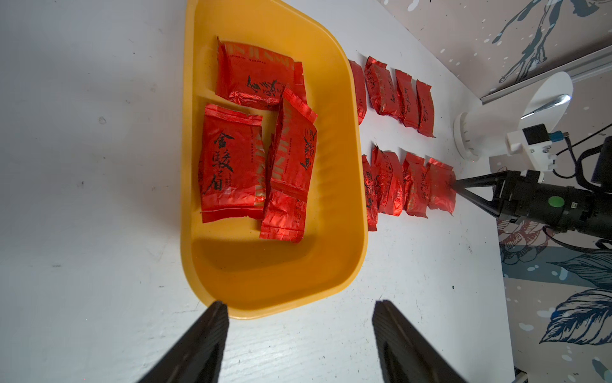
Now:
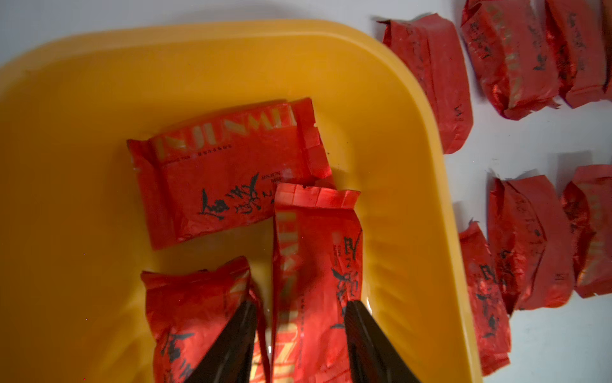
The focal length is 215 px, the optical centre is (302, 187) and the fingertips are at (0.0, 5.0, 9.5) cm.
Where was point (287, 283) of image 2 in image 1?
[285, 128]
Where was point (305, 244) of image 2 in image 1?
[293, 121]
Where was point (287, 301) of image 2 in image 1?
[284, 136]
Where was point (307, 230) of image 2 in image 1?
[294, 117]
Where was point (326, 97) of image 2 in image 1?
[309, 65]
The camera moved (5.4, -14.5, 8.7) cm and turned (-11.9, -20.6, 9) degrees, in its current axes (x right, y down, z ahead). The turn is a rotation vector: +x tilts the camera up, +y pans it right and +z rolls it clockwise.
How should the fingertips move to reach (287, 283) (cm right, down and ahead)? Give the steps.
Match in image 1: (285, 128)
Lens distortion: small
With the camera's turn undone = (285, 128) rotated by (11.9, 20.6, -9) degrees = (352, 71)
Disparity in y = 71 - 283 = -212 px
Pixels from centre = 71 - 187 = -116 px
Depth = (focal length * move down - pixels from centre * move ahead) / disparity = (215 * (-14.5) - (-116) * 8.7) / (-212) = (-3117.5 - (-1009.2)) / (-212) = -2108.3 / (-212) = 9.9 cm
Right of the camera ≈ -0.7 cm
Down from the camera ≈ 4.2 cm
From the fingertips = (right, down, depth) - fingertips = (-0.7, 4.2, 9.9) - (0.0, 5.0, 9.5) = (-0.7, -0.8, 0.4) cm
Between the fingers? maybe
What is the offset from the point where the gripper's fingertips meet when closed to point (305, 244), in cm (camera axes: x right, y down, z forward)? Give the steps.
Match in image 1: (293, 121)
Lens distortion: small
With the camera's turn undone = (293, 121) rotated by (11.9, 20.6, -9) degrees = (360, 59)
Disparity in y = 59 - 244 = -185 px
Pixels from centre = 59 - 187 = -128 px
Depth = (focal length * move down - pixels from centre * move ahead) / disparity = (215 * (-14.5) - (-128) * 8.7) / (-185) = (-3117.5 - (-1113.6)) / (-185) = -2003.9 / (-185) = 10.8 cm
Right of the camera ≈ 0.2 cm
Down from the camera ≈ 2.7 cm
From the fingertips = (right, down, depth) - fingertips = (0.2, 2.7, 10.8) - (0.0, 5.0, 9.5) = (0.2, -2.3, 1.3) cm
Between the fingers? no
